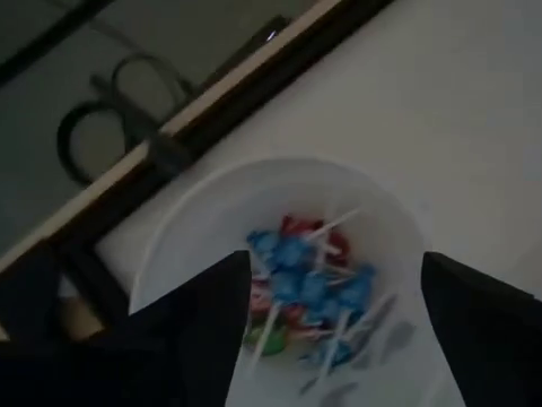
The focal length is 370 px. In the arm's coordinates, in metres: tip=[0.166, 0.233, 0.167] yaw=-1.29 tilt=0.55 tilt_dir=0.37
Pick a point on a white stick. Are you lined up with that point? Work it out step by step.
White stick: at (277, 304)
Going straight down, the gripper lands at: (335, 277)
Offset right in the image ≈ -0.041 m
Offset up in the image ≈ -0.019 m
Image right, in the arm's axes = (cos(yaw), sin(yaw)) = (cos(-1.29), sin(-1.29)) = (0.277, -0.961)
Image up, in the arm's axes = (-sin(yaw), cos(yaw)) = (0.961, 0.277)
Move = offset right * image right + offset up * image up = -0.041 * (0.277, -0.961) + (-0.019) * (0.961, 0.277) = (-0.030, 0.034) m
Goal = tip + move = (0.166, 0.233) + (-0.030, 0.034) = (0.136, 0.267) m
Length of the move = sqrt((-0.030)^2 + 0.034^2) = 0.045 m
Lined up (within 0.02 m)? 0.045 >= 0.02, so no
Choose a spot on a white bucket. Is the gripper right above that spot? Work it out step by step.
White bucket: at (239, 201)
Going straight down, the gripper lands at: (335, 277)
Offset right in the image ≈ -0.054 m
Offset up in the image ≈ 0.041 m
Image right, in the arm's axes = (cos(yaw), sin(yaw)) = (cos(-1.29), sin(-1.29)) = (0.277, -0.961)
Image up, in the arm's axes = (-sin(yaw), cos(yaw)) = (0.961, 0.277)
Move = offset right * image right + offset up * image up = -0.054 * (0.277, -0.961) + 0.041 * (0.961, 0.277) = (0.024, 0.063) m
Goal = tip + move = (0.166, 0.233) + (0.024, 0.063) = (0.190, 0.296) m
Length of the move = sqrt(0.024^2 + 0.063^2) = 0.067 m
Lined up (within 0.02 m)? 0.067 >= 0.02, so no
